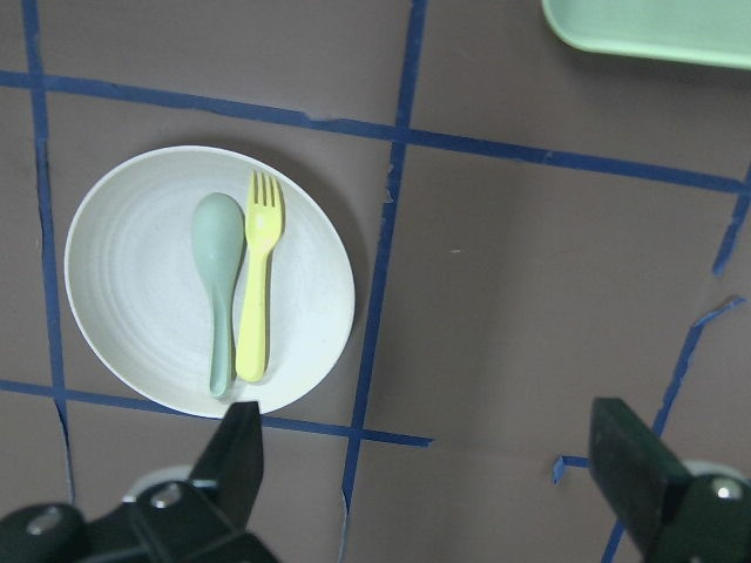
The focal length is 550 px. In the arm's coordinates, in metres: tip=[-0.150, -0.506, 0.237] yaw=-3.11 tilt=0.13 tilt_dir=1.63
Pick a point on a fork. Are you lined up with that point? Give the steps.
Fork: at (264, 214)
Going straight down, the gripper lands at: (406, 225)
Gap right in the image ≈ -0.096 m
Gap up in the image ≈ 0.012 m
Image right, in the arm's axes = (cos(yaw), sin(yaw)) = (cos(-3.11), sin(-3.11)) = (-1.000, -0.032)
Image up, in the arm's axes = (-sin(yaw), cos(yaw)) = (0.032, -1.000)
Move = gap right * image right + gap up * image up = -0.096 * (-1.000, -0.032) + 0.012 * (0.032, -1.000) = (0.096, -0.009) m
Goal = tip + move = (-0.150, -0.506) + (0.096, -0.009) = (-0.054, -0.515) m
Length of the move = sqrt(0.096^2 + (-0.009)^2) = 0.096 m
Lined up (within 0.02 m)? 0.096 >= 0.02, so no
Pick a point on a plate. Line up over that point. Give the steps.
Plate: at (136, 296)
Going straight down, the gripper lands at: (406, 225)
Gap right in the image ≈ -0.197 m
Gap up in the image ≈ -0.048 m
Image right, in the arm's axes = (cos(yaw), sin(yaw)) = (cos(-3.11), sin(-3.11)) = (-1.000, -0.032)
Image up, in the arm's axes = (-sin(yaw), cos(yaw)) = (0.032, -1.000)
Move = gap right * image right + gap up * image up = -0.197 * (-1.000, -0.032) + (-0.048) * (0.032, -1.000) = (0.195, 0.054) m
Goal = tip + move = (-0.150, -0.506) + (0.195, 0.054) = (0.045, -0.452) m
Length of the move = sqrt(0.195^2 + 0.054^2) = 0.202 m
Already lined up (within 0.02 m)? 0.202 >= 0.02, so no
